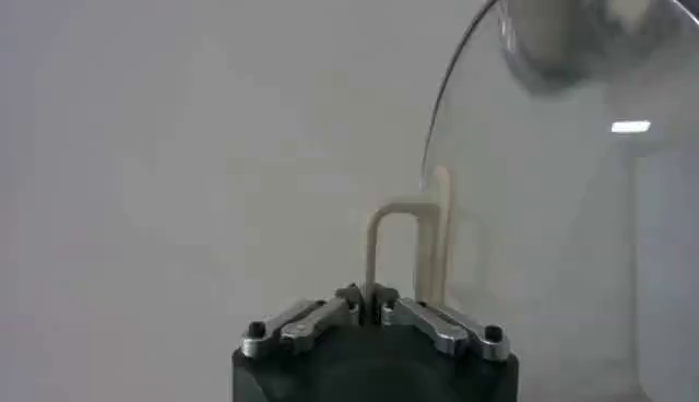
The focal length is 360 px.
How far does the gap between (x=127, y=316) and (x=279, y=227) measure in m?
0.311

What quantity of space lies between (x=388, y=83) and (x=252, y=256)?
33.6cm

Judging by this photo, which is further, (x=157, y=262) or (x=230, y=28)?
(x=157, y=262)

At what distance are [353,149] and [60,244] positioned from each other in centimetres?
50.7

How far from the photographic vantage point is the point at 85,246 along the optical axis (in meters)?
0.591

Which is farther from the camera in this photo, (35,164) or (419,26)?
(35,164)

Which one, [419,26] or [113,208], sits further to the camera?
[113,208]

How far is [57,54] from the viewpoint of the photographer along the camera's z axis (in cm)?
53.0

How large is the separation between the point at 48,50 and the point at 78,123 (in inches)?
4.24

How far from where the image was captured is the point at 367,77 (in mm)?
518

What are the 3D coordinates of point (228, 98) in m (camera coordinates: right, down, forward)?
(-0.184, -0.161, 0.542)

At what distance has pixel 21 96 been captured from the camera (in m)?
0.539

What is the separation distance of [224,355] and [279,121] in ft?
1.305

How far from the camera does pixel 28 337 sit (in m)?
0.617

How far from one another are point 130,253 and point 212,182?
18.7 centimetres

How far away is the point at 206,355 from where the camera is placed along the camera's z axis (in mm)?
612

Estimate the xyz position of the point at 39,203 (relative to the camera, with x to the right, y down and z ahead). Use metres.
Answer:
(-0.500, -0.003, 0.576)

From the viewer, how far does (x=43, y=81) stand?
53.7cm

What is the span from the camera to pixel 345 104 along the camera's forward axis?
52.7cm

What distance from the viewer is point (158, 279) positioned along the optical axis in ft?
1.950

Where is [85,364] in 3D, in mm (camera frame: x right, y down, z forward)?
(-460, 275, 622)
